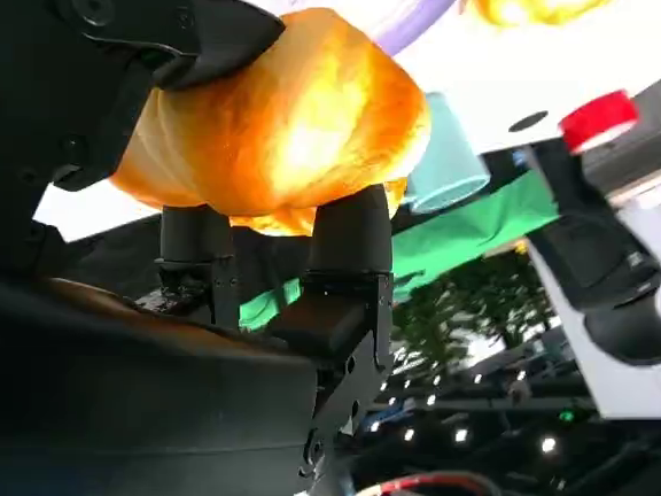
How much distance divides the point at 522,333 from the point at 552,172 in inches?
132.35

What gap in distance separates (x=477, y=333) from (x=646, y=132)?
2790mm

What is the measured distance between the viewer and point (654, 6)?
42.0cm

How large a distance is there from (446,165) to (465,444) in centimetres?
492.1

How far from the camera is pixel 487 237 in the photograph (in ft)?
3.35

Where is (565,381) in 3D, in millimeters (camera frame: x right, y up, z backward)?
(2256, -1289, -4316)

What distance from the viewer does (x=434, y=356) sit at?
4555 millimetres

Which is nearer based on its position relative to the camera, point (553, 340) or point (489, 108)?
point (489, 108)

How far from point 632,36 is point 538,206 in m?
0.65

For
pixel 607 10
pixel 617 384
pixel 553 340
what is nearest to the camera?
pixel 607 10

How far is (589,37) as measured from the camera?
0.43m

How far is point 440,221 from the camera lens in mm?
982

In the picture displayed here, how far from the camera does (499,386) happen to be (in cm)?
460.6

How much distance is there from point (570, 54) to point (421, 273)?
2.433ft

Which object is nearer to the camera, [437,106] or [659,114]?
[437,106]

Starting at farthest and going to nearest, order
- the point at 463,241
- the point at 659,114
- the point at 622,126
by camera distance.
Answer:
the point at 659,114
the point at 463,241
the point at 622,126

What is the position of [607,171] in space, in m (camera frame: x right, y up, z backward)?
(1.223, 0.338, -1.985)

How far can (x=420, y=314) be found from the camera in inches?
174.87

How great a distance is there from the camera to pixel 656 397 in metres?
2.52

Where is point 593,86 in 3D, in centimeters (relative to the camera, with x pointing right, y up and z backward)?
(34.0, 20.9, -58.0)

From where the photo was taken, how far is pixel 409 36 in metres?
0.29

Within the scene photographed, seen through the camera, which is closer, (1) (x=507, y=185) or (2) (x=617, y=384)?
(1) (x=507, y=185)

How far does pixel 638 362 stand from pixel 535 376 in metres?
3.49
